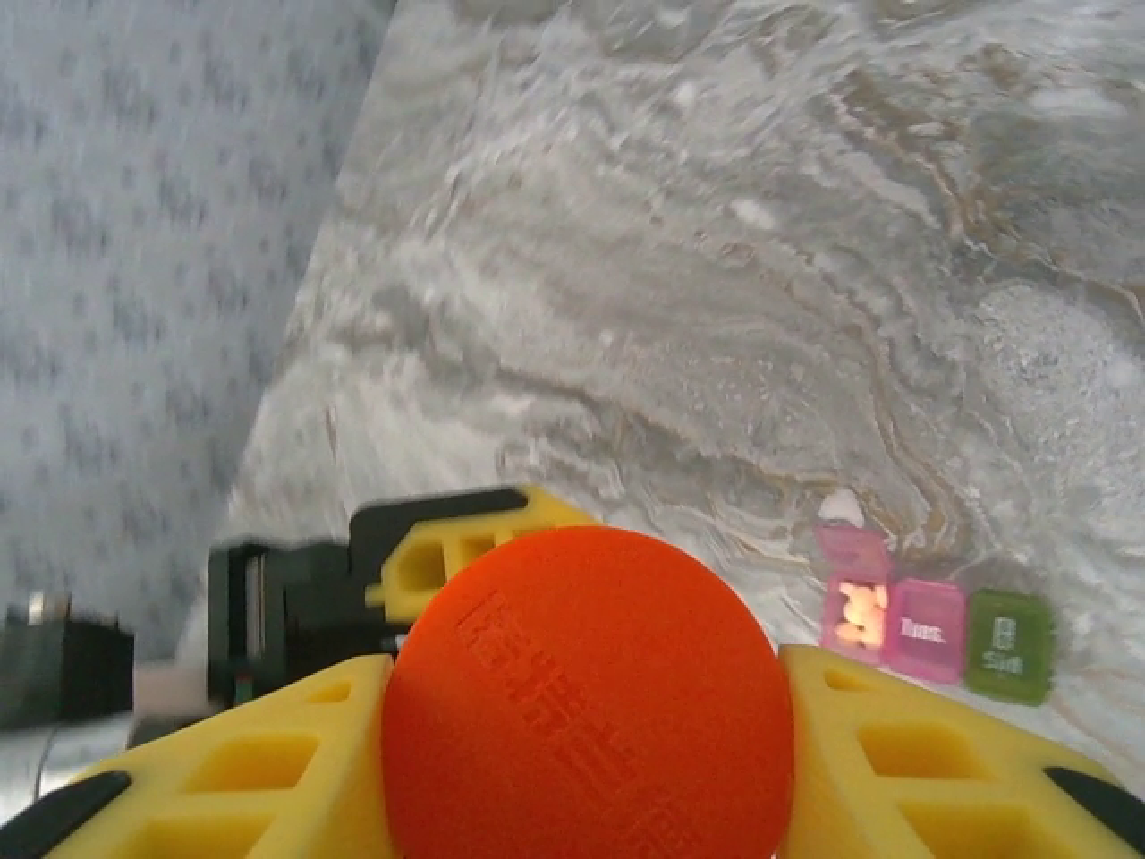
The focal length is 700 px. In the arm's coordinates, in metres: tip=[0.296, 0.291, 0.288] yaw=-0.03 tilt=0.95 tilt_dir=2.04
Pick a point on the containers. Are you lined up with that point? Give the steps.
Containers: pixel (931, 627)
Going straight down, the gripper lands at: (582, 694)
Error right in the image ≈ 0.009 m
Error up in the image ≈ 0.021 m
Image right, in the arm's axes = (cos(yaw), sin(yaw)) = (cos(-0.03), sin(-0.03)) = (1.000, -0.030)
Image up, in the arm's axes = (-sin(yaw), cos(yaw)) = (0.030, 1.000)
Move = error right × image right + error up × image up = 0.009 × (1.000, -0.030) + 0.021 × (0.030, 1.000) = (0.010, 0.021) m
New position = tip + move = (0.296, 0.291) + (0.010, 0.021) = (0.306, 0.312) m
Length of the move = √(0.010² + 0.021²) = 0.023 m
Lined up (within 0.02 m)? 0.023 ≥ 0.02, so no
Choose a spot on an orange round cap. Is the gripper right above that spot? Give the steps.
Orange round cap: pixel (587, 689)
Going straight down, the gripper lands at: (582, 694)
Error right in the image ≈ 0.009 m
Error up in the image ≈ 0.000 m
Image right, in the arm's axes = (cos(yaw), sin(yaw)) = (cos(-0.03), sin(-0.03)) = (1.000, -0.030)
Image up, in the arm's axes = (-sin(yaw), cos(yaw)) = (0.030, 1.000)
Move = error right × image right + error up × image up = 0.009 × (1.000, -0.030) + 0.000 × (0.030, 1.000) = (0.009, 0.000) m
New position = tip + move = (0.296, 0.291) + (0.009, 0.000) = (0.305, 0.291) m
Length of the move = √(0.009² + 0.000²) = 0.009 m
Lined up (within 0.02 m)? 0.009 < 0.02, so yes
